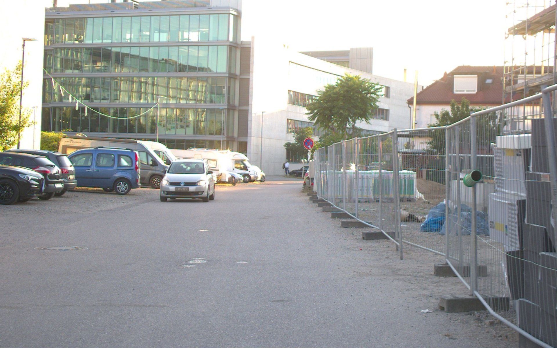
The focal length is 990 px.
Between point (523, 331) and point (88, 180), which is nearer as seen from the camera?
point (523, 331)

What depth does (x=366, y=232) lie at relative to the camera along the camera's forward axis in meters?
20.9

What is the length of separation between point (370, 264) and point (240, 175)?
58.6 metres

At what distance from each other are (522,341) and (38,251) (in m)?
9.29

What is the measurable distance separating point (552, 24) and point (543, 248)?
25.6 metres

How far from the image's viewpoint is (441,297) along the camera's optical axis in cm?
1120

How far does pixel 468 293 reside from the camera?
453 inches

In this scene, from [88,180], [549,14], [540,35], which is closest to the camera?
[549,14]

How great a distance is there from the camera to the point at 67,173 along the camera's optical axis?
1233 inches

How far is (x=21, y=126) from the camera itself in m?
40.5

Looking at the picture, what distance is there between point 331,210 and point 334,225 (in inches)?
240

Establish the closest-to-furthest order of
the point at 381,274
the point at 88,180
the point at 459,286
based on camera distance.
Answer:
the point at 459,286 < the point at 381,274 < the point at 88,180

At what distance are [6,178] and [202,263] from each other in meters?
15.1

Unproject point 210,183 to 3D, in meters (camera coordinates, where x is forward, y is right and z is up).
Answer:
(36.12, -2.40, -0.45)

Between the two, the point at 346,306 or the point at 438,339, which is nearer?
the point at 438,339

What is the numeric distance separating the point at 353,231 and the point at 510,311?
11.0 meters

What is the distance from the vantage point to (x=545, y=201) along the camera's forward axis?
720 cm

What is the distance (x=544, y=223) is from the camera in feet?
23.8

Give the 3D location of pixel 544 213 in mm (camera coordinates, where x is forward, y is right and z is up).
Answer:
(7223, 1948, -312)

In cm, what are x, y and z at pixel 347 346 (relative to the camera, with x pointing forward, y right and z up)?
(817, 58, -144)

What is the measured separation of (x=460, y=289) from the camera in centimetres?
1180

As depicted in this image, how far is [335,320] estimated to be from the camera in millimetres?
9461

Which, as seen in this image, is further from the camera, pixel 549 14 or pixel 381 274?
pixel 549 14
